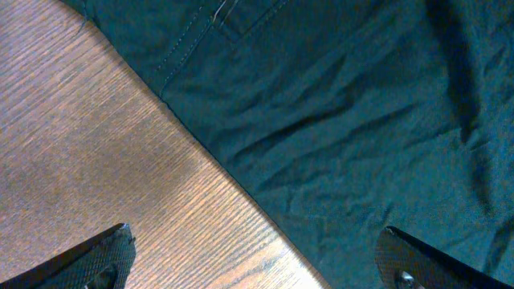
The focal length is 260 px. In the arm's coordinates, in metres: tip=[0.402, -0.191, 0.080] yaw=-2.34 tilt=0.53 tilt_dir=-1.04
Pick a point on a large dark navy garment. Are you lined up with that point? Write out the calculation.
Large dark navy garment: pixel (337, 120)
Where the gripper would land: (235, 203)
Error right in the picture: about 0.079 m
Error up in the picture: about 0.062 m
Picture right, in the arm's axes = (cos(yaw), sin(yaw)) = (cos(-2.34), sin(-2.34)) = (-0.696, -0.718)
Picture up, in the arm's axes = (-sin(yaw), cos(yaw)) = (0.718, -0.696)
Move = error right * picture right + error up * picture up = 0.079 * (-0.696, -0.718) + 0.062 * (0.718, -0.696) = (-0.010, -0.100) m
Target = tip + move = (0.402, -0.191) + (-0.010, -0.100) = (0.392, -0.291) m
Distance to move = sqrt((-0.010)^2 + (-0.100)^2) = 0.100 m
Lined up (within 0.02 m)? 0.100 >= 0.02, so no
